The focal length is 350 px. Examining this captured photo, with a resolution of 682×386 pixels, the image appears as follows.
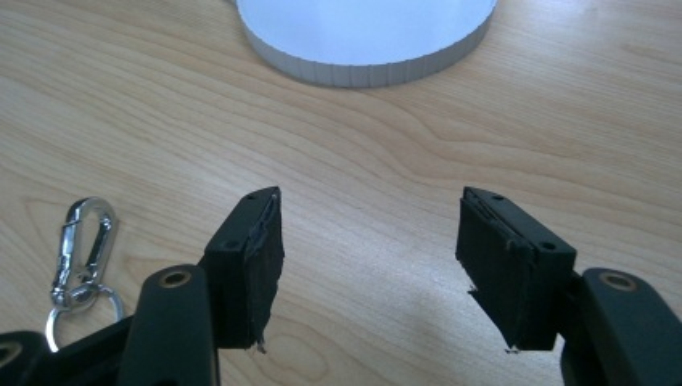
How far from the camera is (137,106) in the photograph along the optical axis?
0.670 feet

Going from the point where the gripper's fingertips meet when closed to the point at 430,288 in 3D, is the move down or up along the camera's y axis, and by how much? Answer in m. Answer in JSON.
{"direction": "down", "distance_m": 0.032}

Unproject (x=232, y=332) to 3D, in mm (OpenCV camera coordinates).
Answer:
(-22, 28, 71)

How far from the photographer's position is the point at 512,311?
2.89 inches

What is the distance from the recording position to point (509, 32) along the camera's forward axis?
21.2cm

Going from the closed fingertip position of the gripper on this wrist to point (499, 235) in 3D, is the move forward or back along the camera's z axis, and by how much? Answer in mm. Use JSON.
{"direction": "back", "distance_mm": 34}

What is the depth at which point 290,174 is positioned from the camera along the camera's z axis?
17.2cm

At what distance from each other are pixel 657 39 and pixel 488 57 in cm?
9.6

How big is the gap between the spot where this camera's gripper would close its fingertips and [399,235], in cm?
4.5

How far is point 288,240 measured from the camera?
155 millimetres

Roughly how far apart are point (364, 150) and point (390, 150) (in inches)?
0.51

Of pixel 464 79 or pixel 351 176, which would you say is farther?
pixel 464 79

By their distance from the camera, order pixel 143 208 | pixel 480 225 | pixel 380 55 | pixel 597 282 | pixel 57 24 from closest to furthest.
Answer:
pixel 597 282
pixel 480 225
pixel 143 208
pixel 380 55
pixel 57 24

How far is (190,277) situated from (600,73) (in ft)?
0.745

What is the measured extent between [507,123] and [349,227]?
0.099 meters

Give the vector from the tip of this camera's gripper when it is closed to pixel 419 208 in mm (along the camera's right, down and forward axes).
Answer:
(27, 1, 46)

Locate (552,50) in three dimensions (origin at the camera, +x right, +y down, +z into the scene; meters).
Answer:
(0.123, -0.083, 0.202)

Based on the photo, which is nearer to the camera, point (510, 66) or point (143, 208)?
point (143, 208)

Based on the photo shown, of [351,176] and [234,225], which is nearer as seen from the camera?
[234,225]

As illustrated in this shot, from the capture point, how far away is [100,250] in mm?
154

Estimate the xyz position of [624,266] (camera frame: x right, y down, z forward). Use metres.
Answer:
(0.114, 0.030, 0.139)

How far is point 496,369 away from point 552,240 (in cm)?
7.7

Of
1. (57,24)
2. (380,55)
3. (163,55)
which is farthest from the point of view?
(57,24)

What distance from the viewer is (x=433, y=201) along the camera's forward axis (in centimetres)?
16.0

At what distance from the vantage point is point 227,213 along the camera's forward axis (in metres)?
0.165

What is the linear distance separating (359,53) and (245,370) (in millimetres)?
162

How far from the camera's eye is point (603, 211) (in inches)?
5.96
